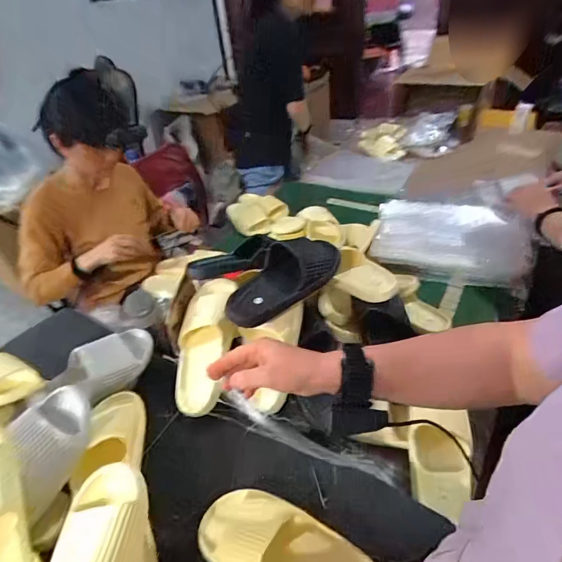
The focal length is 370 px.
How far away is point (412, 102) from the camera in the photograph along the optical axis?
1.740m

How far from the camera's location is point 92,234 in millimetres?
1161

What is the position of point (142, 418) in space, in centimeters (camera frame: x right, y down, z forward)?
(-23.3, 23.1, 62.8)

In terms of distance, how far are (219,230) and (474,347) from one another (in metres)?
1.322

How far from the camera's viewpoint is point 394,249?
109.6 cm

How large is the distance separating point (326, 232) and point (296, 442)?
2.268 feet

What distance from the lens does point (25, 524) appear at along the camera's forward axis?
0.462m

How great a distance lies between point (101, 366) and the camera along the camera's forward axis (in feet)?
2.229

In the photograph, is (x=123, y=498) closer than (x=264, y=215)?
Yes

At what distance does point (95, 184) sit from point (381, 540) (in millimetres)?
1100

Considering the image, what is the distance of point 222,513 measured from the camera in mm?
528

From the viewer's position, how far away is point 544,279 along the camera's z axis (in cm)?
92.8

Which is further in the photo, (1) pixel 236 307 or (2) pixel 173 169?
(2) pixel 173 169

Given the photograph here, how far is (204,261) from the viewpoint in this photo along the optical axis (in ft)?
2.615

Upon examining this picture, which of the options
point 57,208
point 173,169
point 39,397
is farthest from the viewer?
point 173,169

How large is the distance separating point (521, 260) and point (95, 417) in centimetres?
102.7

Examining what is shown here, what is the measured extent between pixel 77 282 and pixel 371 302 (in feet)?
2.646

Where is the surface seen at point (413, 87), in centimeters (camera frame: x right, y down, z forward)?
(61.2, -88.8, 172.1)

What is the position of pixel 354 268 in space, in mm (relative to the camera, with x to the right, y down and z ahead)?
(157, -26, 799)

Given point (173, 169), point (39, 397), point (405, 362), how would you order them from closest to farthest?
1. point (405, 362)
2. point (39, 397)
3. point (173, 169)

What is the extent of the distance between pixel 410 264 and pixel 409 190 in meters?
0.769

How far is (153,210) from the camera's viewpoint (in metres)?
1.396

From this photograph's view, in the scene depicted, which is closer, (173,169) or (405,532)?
(405,532)
